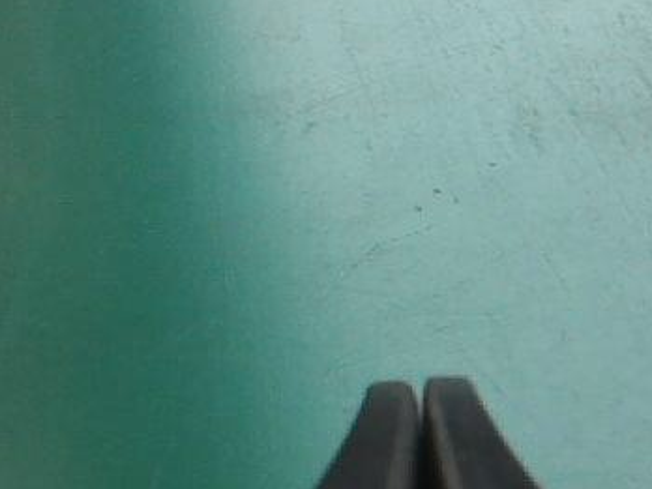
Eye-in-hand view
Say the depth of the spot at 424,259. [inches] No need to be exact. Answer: Somewhere near 14 inches.
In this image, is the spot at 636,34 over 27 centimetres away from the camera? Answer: Yep.
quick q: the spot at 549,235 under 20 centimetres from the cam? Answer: Nope.
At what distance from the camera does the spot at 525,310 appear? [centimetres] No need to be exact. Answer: Around 34 centimetres.
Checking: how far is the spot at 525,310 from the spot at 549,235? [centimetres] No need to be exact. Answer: Around 4 centimetres.
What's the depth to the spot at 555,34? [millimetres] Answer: About 468 millimetres.
